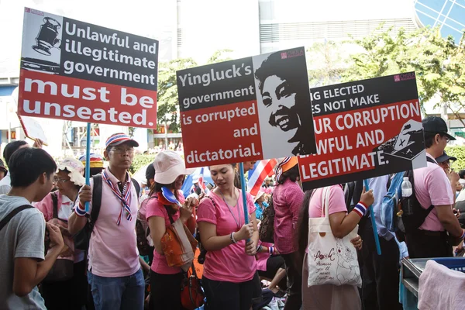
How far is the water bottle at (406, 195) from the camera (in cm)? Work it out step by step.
Edges: (406, 176), (407, 214)
Real span ≈ 32.5 cm
Span in pixels = √((407 − 406)² + (214 − 176)²) = 38 px
Focal length ≈ 430 px
Distance from the camera = focal length × real span ÷ span in pixels = 430 × 32.5 ÷ 38 = 367.8 cm
